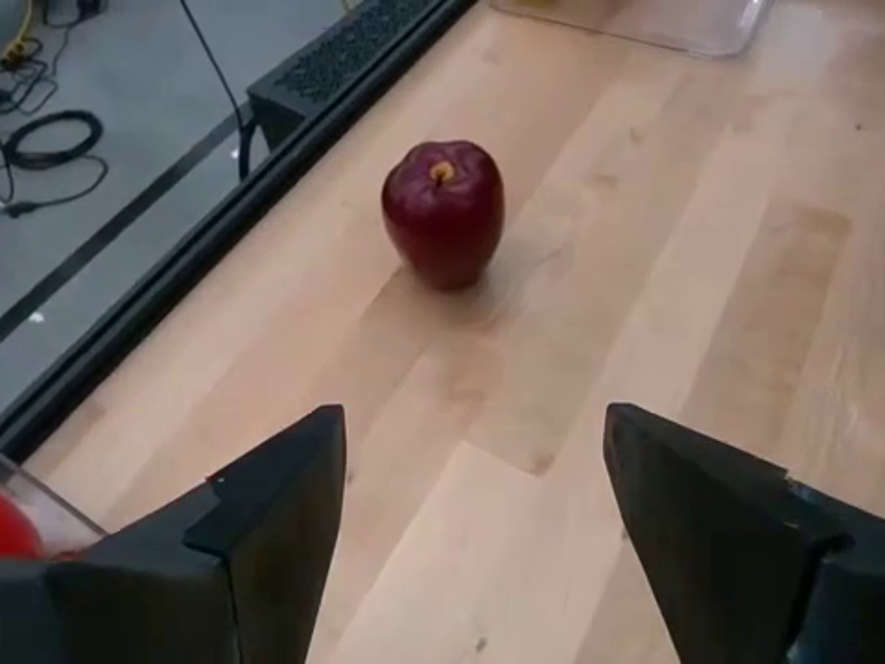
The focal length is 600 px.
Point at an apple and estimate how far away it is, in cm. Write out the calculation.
Pixel: (443, 211)
Edge pixels: (442, 141), (442, 290)
Size in pixels = 290 - 141 = 149 px
Physical size ≈ 8.5 cm
Depth = focal length · physical size / size in pixels = 600 · 8.5 / 149 = 34.2 cm
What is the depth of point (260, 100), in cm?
99.5
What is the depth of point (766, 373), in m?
0.323
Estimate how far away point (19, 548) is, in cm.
25.3
